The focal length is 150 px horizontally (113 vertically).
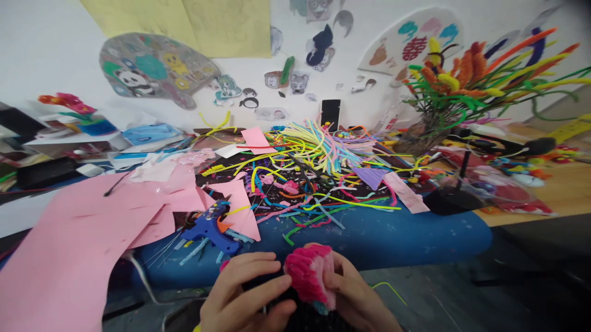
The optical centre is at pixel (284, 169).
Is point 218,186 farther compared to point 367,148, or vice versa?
point 367,148

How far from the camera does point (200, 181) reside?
39.5 centimetres

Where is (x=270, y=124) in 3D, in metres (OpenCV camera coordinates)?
(-0.059, -0.257, 0.626)

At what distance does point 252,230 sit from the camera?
278 mm

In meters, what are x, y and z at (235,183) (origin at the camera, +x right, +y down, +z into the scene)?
(-0.124, 0.046, 0.370)

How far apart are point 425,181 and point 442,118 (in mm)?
249

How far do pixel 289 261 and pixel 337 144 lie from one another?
0.385 metres

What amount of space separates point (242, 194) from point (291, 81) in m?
0.513

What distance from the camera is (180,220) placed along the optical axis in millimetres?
312

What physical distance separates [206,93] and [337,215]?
63.4cm

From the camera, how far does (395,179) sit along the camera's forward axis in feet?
1.193

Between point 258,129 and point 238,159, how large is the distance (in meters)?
0.189

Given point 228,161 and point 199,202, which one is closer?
point 199,202

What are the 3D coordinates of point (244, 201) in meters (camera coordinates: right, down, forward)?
(-0.089, 0.094, 0.323)

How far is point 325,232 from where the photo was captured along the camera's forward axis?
0.285m

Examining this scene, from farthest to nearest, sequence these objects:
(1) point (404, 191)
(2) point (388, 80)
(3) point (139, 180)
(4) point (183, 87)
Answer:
(2) point (388, 80), (4) point (183, 87), (3) point (139, 180), (1) point (404, 191)

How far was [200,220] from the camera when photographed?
0.275 metres

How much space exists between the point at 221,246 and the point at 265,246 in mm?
75

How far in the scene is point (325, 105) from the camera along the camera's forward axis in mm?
571

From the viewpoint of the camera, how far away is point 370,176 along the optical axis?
37.7cm

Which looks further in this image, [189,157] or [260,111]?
[260,111]

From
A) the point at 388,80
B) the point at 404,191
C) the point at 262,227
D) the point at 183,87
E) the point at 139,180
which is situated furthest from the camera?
the point at 388,80

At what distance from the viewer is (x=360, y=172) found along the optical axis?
1.276 ft
